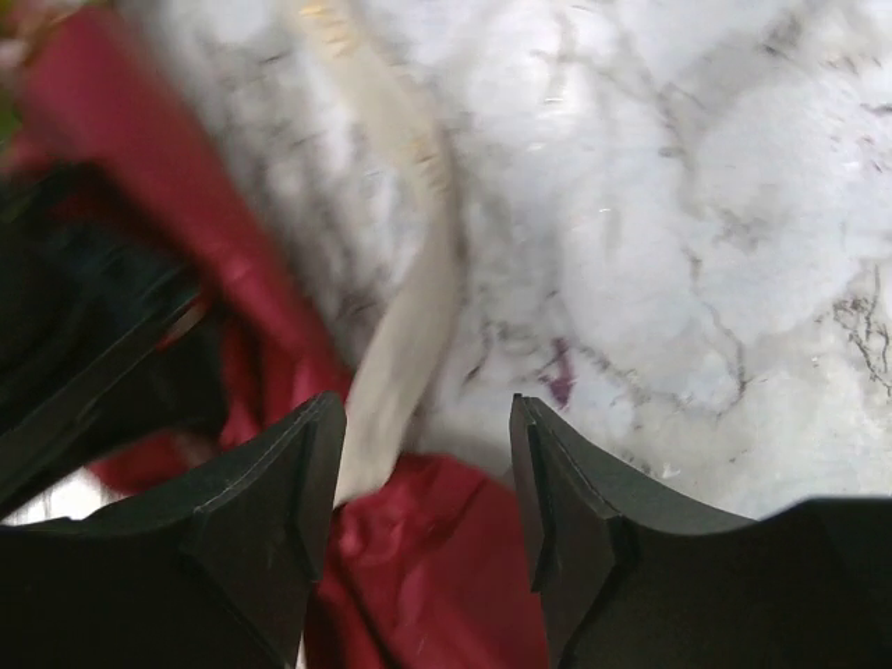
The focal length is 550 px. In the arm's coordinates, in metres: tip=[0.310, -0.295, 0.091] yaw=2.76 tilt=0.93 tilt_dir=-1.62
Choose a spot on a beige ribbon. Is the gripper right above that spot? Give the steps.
Beige ribbon: at (413, 335)
Where the gripper would land: (505, 387)
Error right in the image: about -0.030 m
Error up in the image: about 0.020 m
Image right, in the arm's axes = (cos(yaw), sin(yaw)) = (cos(2.76), sin(2.76)) = (-0.928, 0.372)
Image up, in the arm's axes = (-sin(yaw), cos(yaw)) = (-0.372, -0.928)
Move = error right * image right + error up * image up = -0.030 * (-0.928, 0.372) + 0.020 * (-0.372, -0.928) = (0.020, -0.030) m
Target = tip + move = (0.310, -0.295) + (0.020, -0.030) = (0.330, -0.325) m
Distance to move = sqrt(0.020^2 + (-0.030)^2) = 0.036 m
Lined up (within 0.02 m)? 0.036 >= 0.02, so no
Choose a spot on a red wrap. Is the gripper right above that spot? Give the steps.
Red wrap: at (423, 591)
Where the gripper would land: (505, 387)
Error right in the image: about -0.013 m
Error up in the image: about -0.062 m
Image right, in the arm's axes = (cos(yaw), sin(yaw)) = (cos(2.76), sin(2.76)) = (-0.928, 0.372)
Image up, in the arm's axes = (-sin(yaw), cos(yaw)) = (-0.372, -0.928)
Move = error right * image right + error up * image up = -0.013 * (-0.928, 0.372) + (-0.062) * (-0.372, -0.928) = (0.035, 0.053) m
Target = tip + move = (0.310, -0.295) + (0.035, 0.053) = (0.345, -0.242) m
Distance to move = sqrt(0.035^2 + 0.053^2) = 0.064 m
Lined up (within 0.02 m)? 0.064 >= 0.02, so no
